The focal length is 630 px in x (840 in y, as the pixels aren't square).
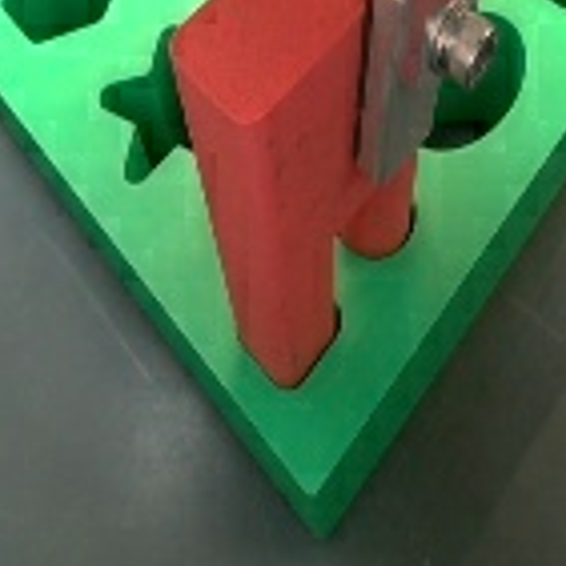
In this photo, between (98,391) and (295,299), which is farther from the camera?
(98,391)

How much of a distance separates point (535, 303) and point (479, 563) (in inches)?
3.00

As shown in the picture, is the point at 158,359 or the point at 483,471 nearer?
the point at 483,471

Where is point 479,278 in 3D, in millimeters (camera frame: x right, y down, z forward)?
(65, -1, 206)

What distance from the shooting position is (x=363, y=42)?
119mm

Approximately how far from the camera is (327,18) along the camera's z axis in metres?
0.115

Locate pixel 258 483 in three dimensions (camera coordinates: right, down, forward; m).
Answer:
(-0.008, 0.052, 0.225)

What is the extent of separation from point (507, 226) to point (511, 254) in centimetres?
2.9

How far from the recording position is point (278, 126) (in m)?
0.113

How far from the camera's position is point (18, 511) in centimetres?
23.1

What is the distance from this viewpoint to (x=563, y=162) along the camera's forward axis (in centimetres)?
22.6

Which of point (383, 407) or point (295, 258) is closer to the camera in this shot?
point (295, 258)

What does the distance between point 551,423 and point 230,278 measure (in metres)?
0.128

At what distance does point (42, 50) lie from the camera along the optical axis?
0.244m

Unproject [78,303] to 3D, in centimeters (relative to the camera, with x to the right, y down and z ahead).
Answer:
(-8.3, 0.6, 25.9)

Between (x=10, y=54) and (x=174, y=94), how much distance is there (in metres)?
0.064

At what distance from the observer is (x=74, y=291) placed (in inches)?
10.29

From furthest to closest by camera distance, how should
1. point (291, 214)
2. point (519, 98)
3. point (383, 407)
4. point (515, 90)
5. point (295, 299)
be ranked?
point (515, 90) > point (519, 98) > point (383, 407) > point (295, 299) > point (291, 214)

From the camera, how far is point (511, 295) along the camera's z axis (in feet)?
0.783

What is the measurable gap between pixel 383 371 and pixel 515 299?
83mm

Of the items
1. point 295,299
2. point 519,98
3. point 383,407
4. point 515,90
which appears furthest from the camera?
point 515,90

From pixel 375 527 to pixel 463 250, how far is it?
7.6 centimetres

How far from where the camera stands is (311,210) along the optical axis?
0.138 m
